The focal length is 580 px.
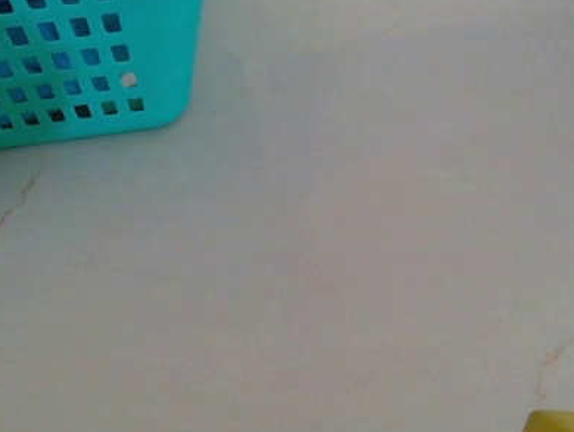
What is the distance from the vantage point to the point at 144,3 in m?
0.176

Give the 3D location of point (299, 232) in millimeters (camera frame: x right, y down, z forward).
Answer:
(4, 6, 204)

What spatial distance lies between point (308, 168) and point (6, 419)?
135mm

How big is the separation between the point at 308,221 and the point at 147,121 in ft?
0.257

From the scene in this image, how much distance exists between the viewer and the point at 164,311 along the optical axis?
0.596ft

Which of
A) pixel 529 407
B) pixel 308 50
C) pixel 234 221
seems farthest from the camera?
pixel 308 50

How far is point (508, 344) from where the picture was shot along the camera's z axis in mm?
175

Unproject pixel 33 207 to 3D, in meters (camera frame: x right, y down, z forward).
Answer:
(-0.097, -0.003, 0.212)

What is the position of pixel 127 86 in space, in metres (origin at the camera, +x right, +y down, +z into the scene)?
(-0.059, -0.048, 0.211)

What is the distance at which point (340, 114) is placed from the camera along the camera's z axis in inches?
9.70

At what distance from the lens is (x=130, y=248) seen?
19.9 cm

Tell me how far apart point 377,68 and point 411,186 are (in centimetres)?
7.4

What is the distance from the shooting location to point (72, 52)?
0.619 feet

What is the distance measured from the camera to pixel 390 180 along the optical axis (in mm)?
220

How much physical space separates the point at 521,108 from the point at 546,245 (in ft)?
0.236

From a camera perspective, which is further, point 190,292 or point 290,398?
point 190,292

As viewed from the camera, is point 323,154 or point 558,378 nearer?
point 558,378

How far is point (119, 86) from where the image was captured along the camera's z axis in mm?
208

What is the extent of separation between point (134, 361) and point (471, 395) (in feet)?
0.317

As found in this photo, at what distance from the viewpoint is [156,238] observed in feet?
0.662

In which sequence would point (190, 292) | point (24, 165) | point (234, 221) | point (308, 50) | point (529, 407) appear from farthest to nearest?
point (308, 50) > point (24, 165) > point (234, 221) > point (190, 292) > point (529, 407)

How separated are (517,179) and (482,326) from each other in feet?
0.219
